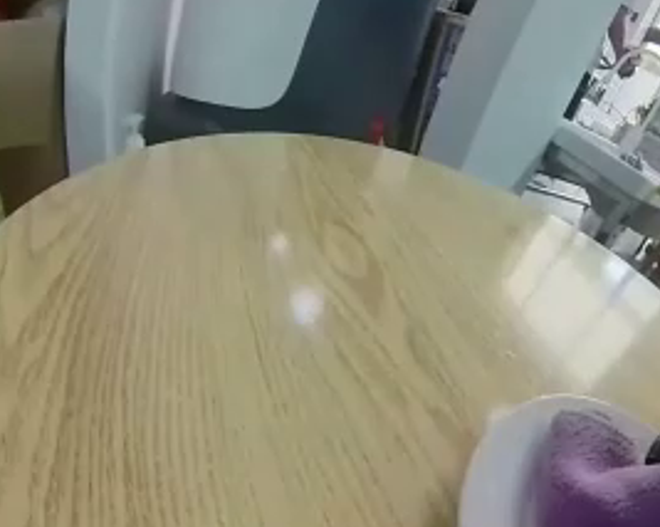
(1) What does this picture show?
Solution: A shiny, rounded wood-grain table fills most of the view, with a white dish holding a purple cloth-like item at the lower right and a cluttered room behind.
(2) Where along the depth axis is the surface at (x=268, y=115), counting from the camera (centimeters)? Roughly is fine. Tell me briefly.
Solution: 105 centimeters.
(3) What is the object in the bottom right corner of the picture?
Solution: It is a white, rounded dish or bowl with something soft and purple in it.
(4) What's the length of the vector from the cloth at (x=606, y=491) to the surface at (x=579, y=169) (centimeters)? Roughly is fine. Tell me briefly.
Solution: About 82 centimeters, straight-line.
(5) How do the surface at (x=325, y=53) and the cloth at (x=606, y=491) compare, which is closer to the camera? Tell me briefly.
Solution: Closer: the cloth at (x=606, y=491)
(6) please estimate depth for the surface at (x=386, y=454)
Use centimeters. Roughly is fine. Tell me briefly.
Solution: 12 centimeters, roughly.
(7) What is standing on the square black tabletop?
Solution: The tabletop is rounded and light wood-coloured, not square and black.
